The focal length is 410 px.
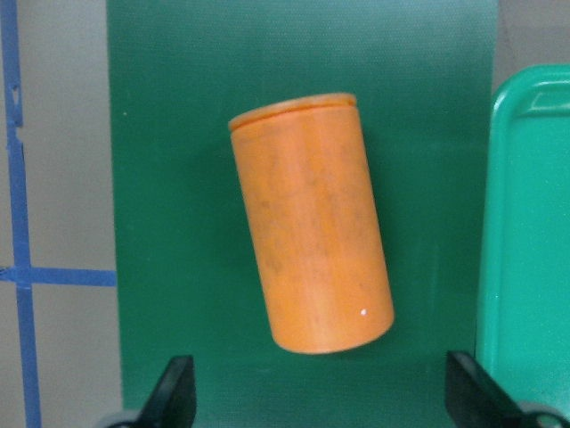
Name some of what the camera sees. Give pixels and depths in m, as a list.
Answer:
- orange cylinder (312, 223): 0.133 m

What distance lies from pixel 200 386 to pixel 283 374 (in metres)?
0.037

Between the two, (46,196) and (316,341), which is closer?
(316,341)

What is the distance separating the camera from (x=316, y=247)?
13.4 centimetres

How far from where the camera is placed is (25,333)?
256 millimetres

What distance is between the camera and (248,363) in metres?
0.181

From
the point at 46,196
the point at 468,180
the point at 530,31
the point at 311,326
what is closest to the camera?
the point at 311,326

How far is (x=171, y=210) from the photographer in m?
0.175

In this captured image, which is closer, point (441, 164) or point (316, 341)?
point (316, 341)

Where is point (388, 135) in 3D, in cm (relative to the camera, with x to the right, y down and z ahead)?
(4.1, -3.2, 16.6)

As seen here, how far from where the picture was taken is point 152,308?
180 mm

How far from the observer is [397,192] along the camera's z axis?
6.61 inches

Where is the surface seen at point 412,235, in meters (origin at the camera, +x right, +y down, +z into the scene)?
(0.051, 0.009, 0.169)

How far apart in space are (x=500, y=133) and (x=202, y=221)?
0.490ft

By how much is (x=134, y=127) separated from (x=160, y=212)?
3.7 centimetres

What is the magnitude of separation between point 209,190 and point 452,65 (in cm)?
10.9

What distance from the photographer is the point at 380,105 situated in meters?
0.165

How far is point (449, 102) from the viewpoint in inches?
6.39
